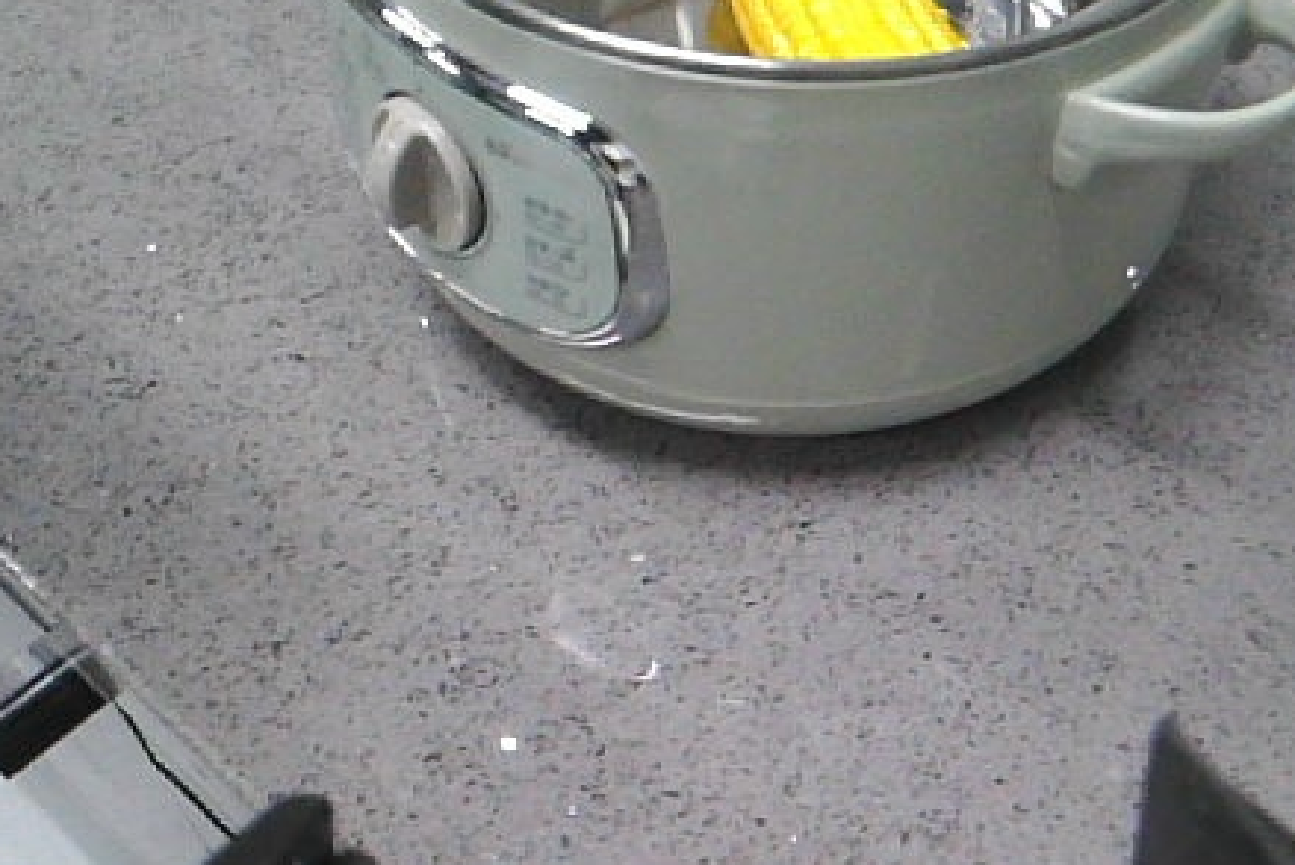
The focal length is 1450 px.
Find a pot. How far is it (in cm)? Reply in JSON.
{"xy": [715, 237], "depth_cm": 33.2}
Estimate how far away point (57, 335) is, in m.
0.440
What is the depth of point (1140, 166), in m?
0.351
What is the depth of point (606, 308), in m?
0.350
